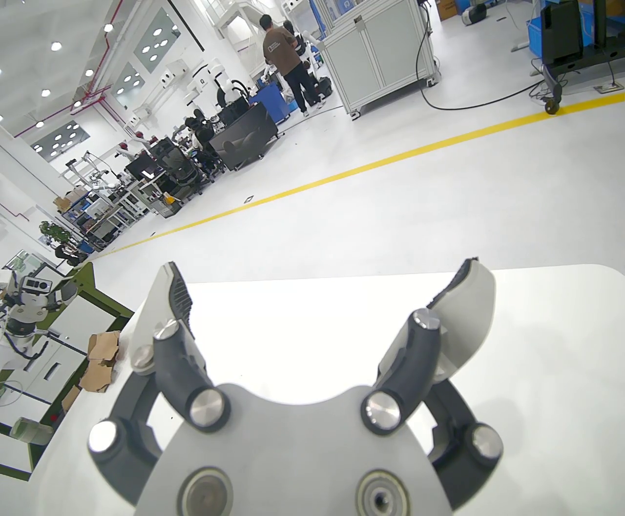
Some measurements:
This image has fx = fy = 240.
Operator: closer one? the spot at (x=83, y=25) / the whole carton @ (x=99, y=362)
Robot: the whole carton @ (x=99, y=362)
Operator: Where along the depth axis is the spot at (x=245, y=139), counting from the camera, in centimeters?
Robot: 308.2 cm
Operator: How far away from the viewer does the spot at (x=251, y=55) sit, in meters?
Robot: 4.189 m
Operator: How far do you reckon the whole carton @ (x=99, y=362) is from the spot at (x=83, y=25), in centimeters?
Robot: 608.0 cm
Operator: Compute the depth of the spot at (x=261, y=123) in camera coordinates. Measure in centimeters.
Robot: 307.5 cm
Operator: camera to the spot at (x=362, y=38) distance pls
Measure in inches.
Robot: 87.0 in
